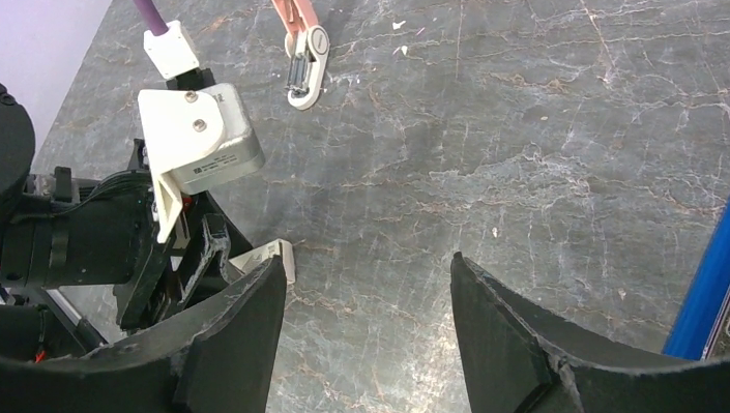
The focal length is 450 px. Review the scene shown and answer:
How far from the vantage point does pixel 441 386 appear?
0.825 ft

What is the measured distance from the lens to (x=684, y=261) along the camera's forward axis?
0.21 meters

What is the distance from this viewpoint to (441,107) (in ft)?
1.00

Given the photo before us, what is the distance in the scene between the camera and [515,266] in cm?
25.0

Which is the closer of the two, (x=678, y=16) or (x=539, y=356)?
(x=539, y=356)

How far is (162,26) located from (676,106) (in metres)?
0.26

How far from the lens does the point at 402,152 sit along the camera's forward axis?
0.31 metres

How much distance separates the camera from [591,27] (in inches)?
10.48

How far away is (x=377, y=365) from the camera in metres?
0.28

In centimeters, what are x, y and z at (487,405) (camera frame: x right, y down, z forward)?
(2.9, 4.6, 10.3)

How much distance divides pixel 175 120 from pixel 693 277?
9.74 inches

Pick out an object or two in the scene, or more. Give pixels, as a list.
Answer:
- box (287, 259)

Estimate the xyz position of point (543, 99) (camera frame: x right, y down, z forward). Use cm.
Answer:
(10.8, -6.4, 26.9)

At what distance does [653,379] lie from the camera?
0.04 metres

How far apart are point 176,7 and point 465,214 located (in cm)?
45.0

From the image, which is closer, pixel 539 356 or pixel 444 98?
pixel 539 356

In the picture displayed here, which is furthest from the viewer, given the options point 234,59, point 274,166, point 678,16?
point 234,59

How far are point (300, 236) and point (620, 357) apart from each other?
0.930ft
